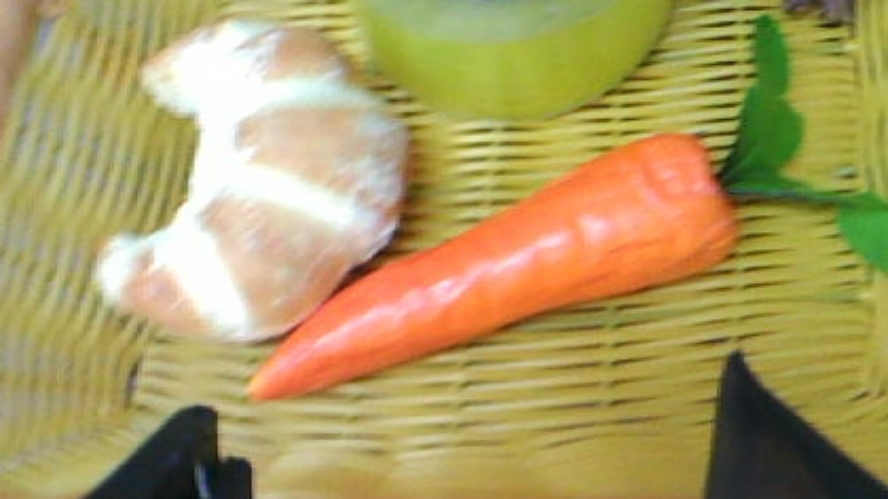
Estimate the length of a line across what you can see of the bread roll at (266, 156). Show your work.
Actual size: about 9.2 cm
Endpoints: (225, 338), (296, 27)
Size in pixels = sqrt((296 - 225)^2 + (338 - 27)^2) = 319 px
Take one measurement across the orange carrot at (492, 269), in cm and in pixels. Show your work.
Actual size: about 12.7 cm
Endpoints: (280, 347), (719, 187)
Size in pixels = sqrt((719 - 280)^2 + (347 - 187)^2) = 467 px
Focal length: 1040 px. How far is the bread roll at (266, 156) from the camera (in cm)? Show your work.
Depth = focal length * actual size / size in pixels = 1040 * 9.2 / 319 = 30.0 cm
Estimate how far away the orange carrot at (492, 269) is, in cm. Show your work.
Depth = focal length * actual size / size in pixels = 1040 * 12.7 / 467 = 28.3 cm
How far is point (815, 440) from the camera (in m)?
0.10
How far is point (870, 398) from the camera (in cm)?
28.6
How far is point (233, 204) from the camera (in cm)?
28.0
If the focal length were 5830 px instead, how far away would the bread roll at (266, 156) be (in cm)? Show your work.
Depth = focal length * actual size / size in pixels = 5830 * 9.2 / 319 = 168.1 cm
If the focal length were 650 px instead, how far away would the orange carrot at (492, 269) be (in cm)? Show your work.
Depth = focal length * actual size / size in pixels = 650 * 12.7 / 467 = 17.7 cm
